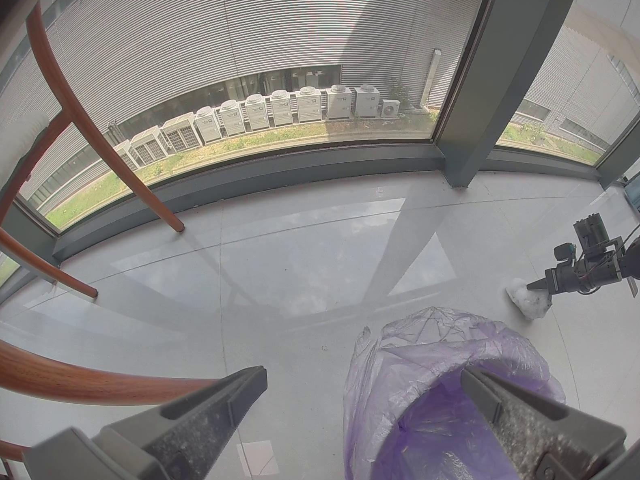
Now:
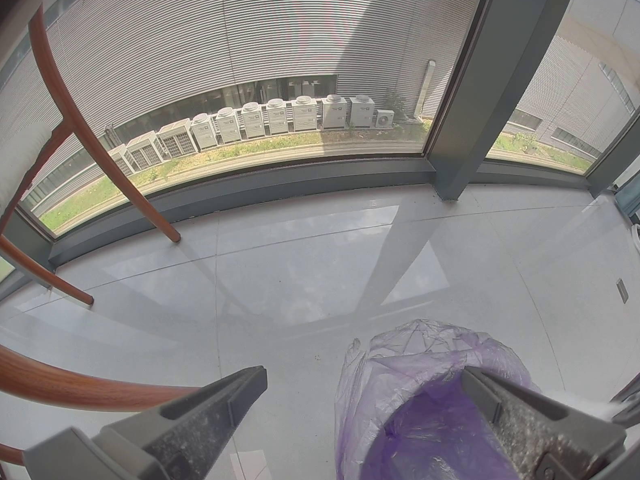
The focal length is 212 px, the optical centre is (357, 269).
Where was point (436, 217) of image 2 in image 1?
[446, 204]
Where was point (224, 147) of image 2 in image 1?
[228, 139]
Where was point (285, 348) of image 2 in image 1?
[291, 338]
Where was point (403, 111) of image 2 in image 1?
[409, 101]
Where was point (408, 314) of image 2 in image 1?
[418, 303]
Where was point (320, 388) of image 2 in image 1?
[327, 379]
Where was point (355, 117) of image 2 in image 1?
[360, 108]
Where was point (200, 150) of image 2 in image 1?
[204, 143]
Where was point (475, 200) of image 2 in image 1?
[485, 187]
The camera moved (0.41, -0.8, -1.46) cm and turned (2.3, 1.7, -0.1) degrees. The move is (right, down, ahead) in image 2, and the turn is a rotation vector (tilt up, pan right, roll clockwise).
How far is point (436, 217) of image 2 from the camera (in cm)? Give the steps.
Match in image 1: (446, 204)
Lens distortion: too large to triangulate
Estimated depth ≈ 57.0 cm
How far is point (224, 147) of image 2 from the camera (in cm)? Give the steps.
Match in image 1: (228, 139)
Lens distortion: too large to triangulate
Estimated depth ≈ 42.8 cm
